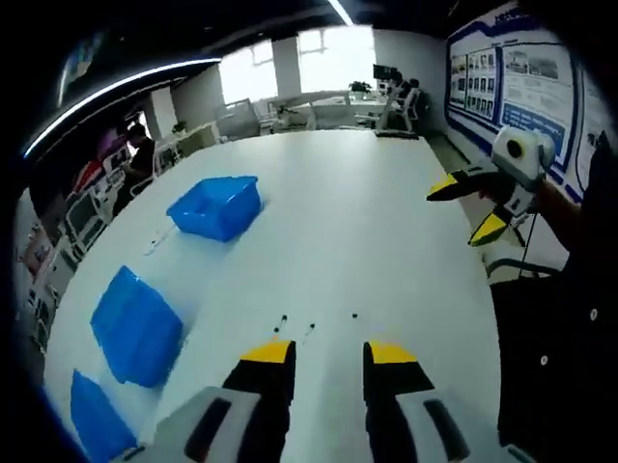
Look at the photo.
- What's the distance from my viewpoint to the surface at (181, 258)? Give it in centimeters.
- Roughly 28.2 cm from the viewpoint.
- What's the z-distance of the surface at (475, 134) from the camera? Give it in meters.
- Approximately 1.824 m.
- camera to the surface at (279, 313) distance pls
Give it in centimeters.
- The camera is 20.8 cm from the surface at (279, 313).
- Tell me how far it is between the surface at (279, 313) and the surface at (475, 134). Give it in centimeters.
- Somewhere around 312.0 cm.
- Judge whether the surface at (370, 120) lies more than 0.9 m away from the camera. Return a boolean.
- true
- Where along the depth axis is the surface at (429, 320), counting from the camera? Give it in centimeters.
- Looks like 18.2 cm.
